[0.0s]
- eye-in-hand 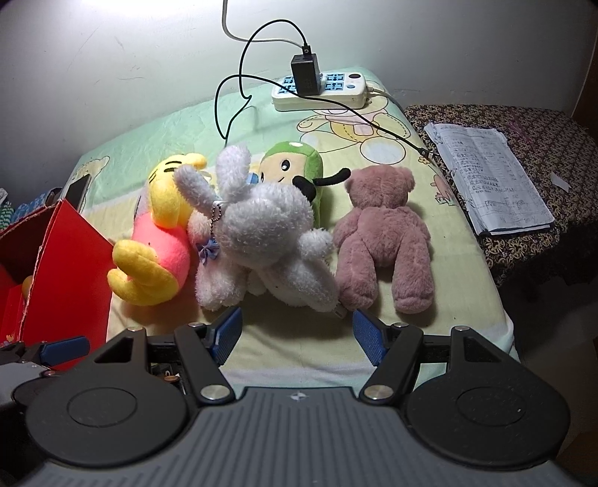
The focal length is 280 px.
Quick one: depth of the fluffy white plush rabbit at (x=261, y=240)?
20.7cm
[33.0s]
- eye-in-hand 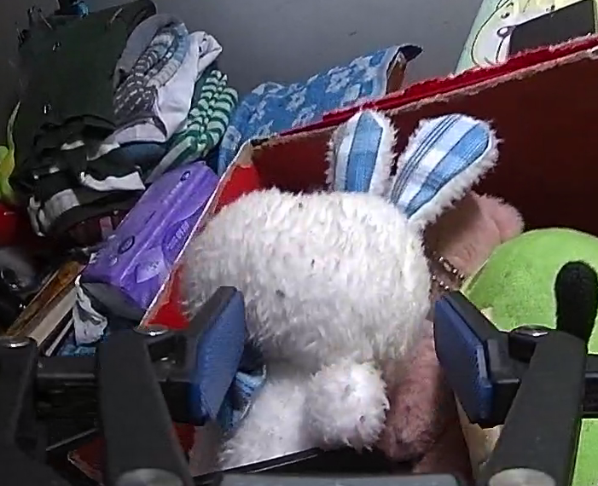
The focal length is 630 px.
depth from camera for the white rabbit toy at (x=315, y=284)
17.0cm
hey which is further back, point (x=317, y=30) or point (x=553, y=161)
Point (x=317, y=30)
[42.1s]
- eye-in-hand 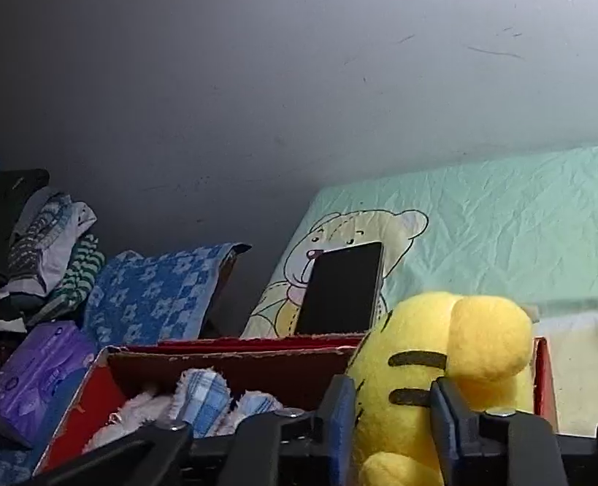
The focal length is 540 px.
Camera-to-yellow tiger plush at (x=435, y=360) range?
13.4cm
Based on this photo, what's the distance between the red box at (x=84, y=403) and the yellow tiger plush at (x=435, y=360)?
29.6cm
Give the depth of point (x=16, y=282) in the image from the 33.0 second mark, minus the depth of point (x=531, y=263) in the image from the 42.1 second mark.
49.9cm
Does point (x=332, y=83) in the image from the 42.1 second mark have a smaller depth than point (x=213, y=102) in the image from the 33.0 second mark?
Yes
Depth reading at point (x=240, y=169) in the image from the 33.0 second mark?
33.0cm
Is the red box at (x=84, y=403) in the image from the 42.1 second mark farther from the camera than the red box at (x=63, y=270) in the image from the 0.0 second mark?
Yes
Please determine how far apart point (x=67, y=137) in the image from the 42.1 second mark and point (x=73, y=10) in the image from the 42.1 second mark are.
22.4cm
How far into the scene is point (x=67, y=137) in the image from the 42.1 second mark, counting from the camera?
81.5cm
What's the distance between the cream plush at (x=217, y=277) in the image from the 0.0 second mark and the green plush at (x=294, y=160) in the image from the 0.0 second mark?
14.5cm
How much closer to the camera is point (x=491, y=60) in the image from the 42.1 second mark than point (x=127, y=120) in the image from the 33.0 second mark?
14.3cm
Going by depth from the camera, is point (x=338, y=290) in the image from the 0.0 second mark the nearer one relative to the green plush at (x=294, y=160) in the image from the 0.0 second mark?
Yes
